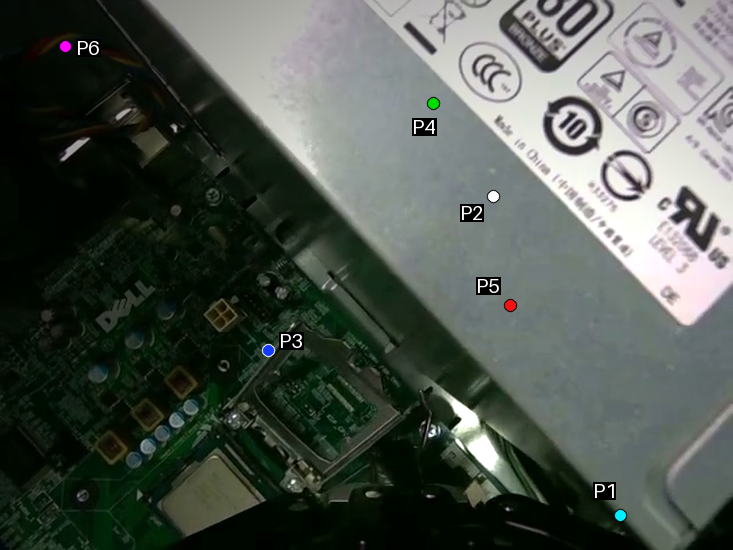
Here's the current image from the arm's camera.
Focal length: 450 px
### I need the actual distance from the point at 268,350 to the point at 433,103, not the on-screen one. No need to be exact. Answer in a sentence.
distance from the point at 268,350 to the point at 433,103 is roughly 15 cm

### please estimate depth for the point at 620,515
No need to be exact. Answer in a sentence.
The range from the camera to the point at 620,515 is 5 cm.

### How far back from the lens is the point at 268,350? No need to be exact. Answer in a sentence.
The point at 268,350 sits 19 cm from the camera.

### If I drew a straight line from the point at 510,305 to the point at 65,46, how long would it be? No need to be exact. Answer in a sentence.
The estimated distance from the point at 65,46 to the point at 510,305 is 12 cm.

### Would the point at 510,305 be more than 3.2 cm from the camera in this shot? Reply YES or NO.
YES

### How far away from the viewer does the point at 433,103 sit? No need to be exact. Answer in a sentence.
The point at 433,103 lies at roughly 5 cm from the camera.

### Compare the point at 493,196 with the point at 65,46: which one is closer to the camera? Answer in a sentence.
For the point at 493,196 versus the point at 65,46, closer to the camera is the point at 493,196.

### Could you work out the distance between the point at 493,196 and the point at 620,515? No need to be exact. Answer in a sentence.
In the real scene, the point at 493,196 and the point at 620,515 are separated by 4 cm, point to point.

